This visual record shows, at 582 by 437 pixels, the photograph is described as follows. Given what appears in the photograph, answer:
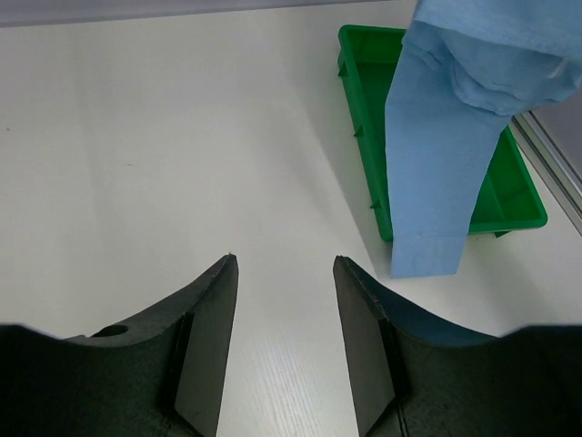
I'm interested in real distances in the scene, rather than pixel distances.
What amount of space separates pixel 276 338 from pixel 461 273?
27.9 centimetres

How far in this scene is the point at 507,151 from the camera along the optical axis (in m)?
0.543

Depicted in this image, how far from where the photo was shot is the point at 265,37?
2.014 feet

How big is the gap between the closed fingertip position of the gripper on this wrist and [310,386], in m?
0.310

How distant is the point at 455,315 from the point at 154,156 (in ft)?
1.519

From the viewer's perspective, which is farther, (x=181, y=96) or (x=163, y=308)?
(x=181, y=96)

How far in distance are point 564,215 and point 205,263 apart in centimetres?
58.1

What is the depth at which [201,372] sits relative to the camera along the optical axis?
9.1cm

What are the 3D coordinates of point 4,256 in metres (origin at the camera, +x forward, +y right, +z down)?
(0.401, -0.330, 0.039)

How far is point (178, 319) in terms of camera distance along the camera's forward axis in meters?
0.082

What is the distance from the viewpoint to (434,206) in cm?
45.6

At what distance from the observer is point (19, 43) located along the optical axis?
51.6 cm

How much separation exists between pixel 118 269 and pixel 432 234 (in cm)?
39.2

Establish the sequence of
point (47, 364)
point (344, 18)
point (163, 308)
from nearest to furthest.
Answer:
point (47, 364), point (163, 308), point (344, 18)

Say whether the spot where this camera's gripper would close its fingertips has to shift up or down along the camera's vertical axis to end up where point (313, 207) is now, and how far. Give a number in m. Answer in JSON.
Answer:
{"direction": "up", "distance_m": 0.040}

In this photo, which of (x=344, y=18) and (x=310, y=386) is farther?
(x=344, y=18)

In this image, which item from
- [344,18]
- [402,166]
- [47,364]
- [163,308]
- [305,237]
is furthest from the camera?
[344,18]

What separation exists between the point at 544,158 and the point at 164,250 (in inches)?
24.54

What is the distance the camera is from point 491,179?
1.883ft

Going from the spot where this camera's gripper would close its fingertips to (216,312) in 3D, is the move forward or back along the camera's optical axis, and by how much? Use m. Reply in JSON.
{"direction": "back", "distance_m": 0.040}

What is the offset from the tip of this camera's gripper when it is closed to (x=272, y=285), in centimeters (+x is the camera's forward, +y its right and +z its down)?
(29.6, -2.3, 6.0)

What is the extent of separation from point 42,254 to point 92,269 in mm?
60

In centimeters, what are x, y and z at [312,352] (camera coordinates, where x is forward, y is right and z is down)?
(42.2, 2.4, 15.6)

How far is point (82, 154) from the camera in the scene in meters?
0.466

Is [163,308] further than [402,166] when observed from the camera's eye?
No

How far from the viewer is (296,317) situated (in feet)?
1.428

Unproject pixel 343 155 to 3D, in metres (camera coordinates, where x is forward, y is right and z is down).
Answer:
(0.545, 0.078, -0.102)
